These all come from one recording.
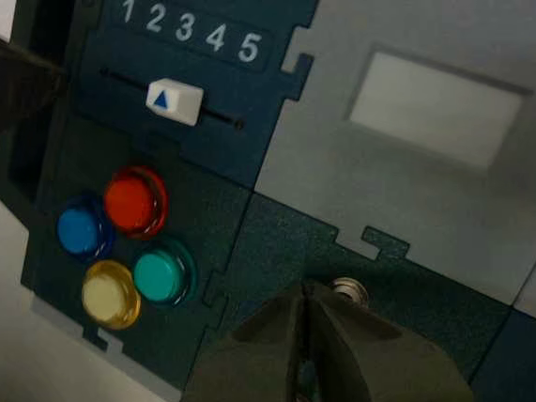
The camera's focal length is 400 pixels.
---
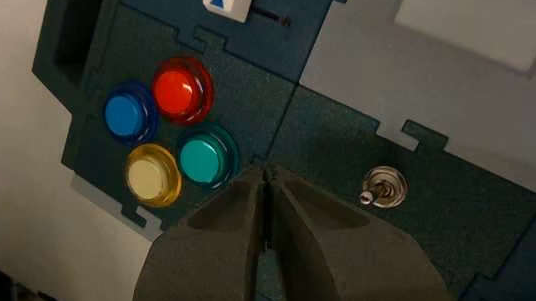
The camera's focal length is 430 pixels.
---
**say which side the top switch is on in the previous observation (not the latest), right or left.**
Left.

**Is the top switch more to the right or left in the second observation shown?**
Right.

